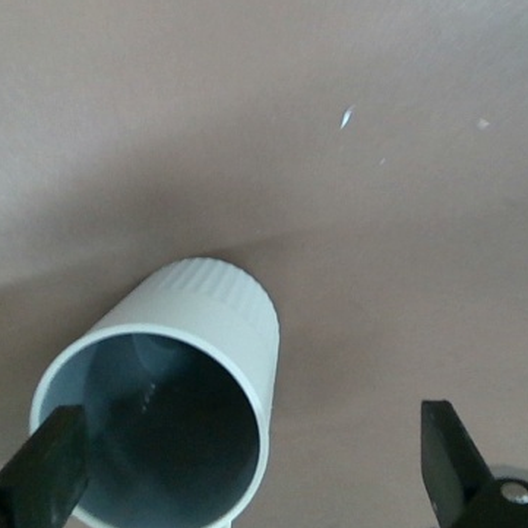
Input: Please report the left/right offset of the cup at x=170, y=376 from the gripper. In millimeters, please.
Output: left 49 millimeters
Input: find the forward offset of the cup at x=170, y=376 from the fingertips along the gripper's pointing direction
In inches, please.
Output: 4.4 inches
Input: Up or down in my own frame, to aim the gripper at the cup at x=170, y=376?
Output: down
